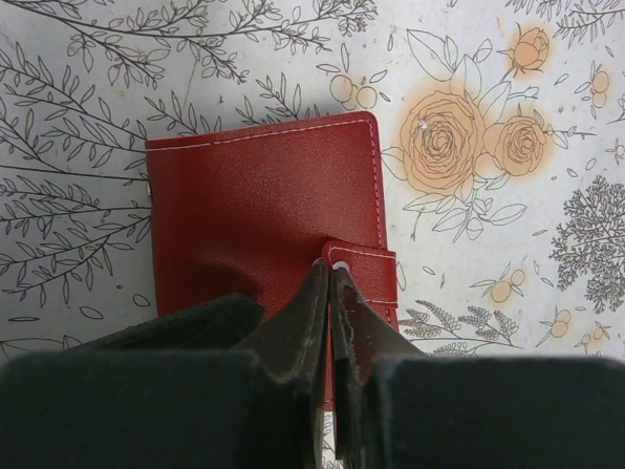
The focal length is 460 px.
**Is the robot's tool lined up with the red card holder at <266, 191>, allowing 4 cm of error?**
Yes

**Can you tell how far the red card holder at <266, 191> is from the camera? A rough figure will do.**
15 cm or so.

